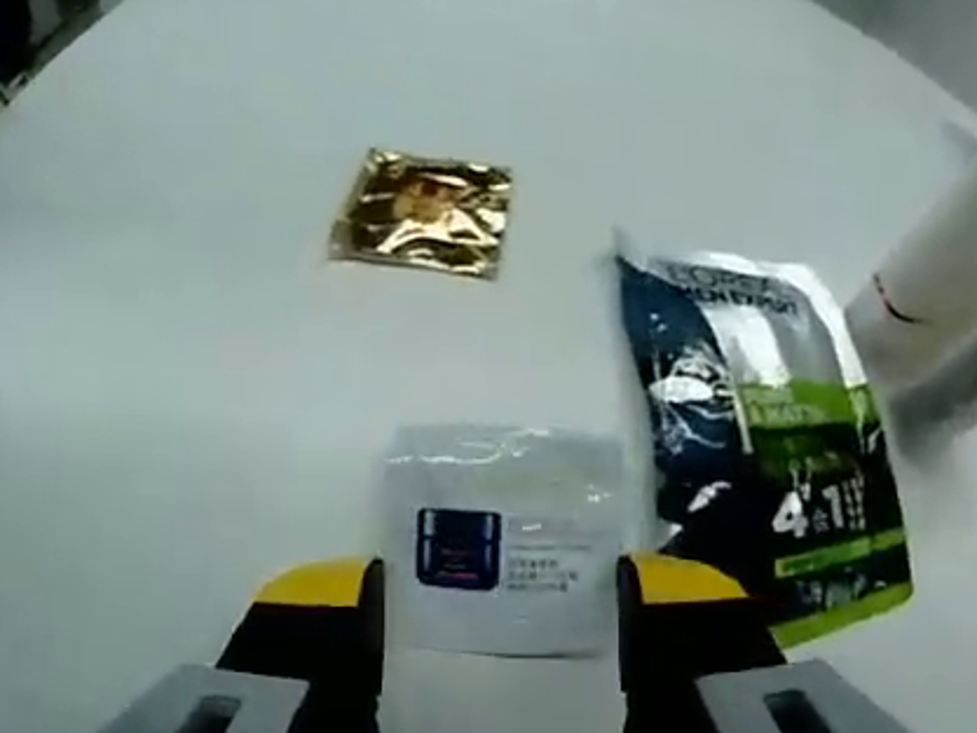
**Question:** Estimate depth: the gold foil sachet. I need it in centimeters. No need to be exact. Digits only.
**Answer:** 19

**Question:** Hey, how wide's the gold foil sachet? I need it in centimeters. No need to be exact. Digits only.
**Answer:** 6

